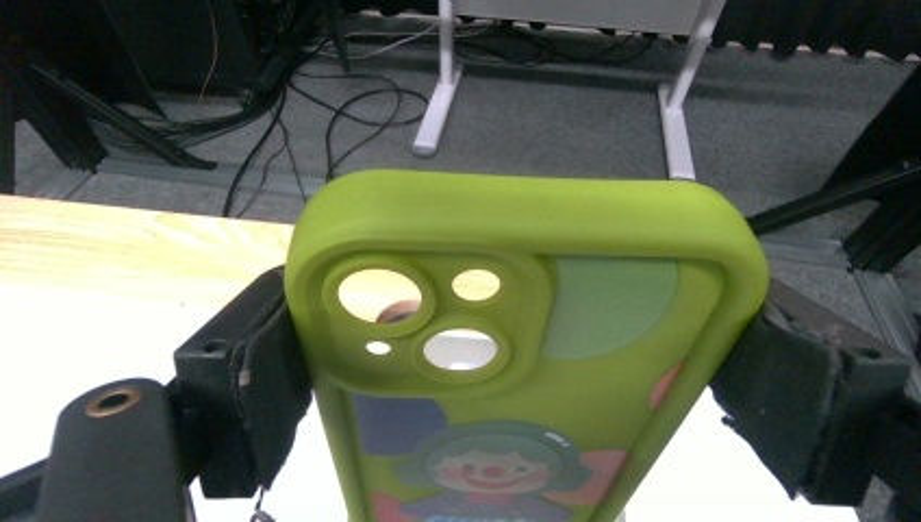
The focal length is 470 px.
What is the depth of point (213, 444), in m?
0.068
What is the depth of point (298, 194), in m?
1.314
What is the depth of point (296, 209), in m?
1.280
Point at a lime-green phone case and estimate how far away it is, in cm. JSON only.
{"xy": [522, 309], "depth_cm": 7.4}
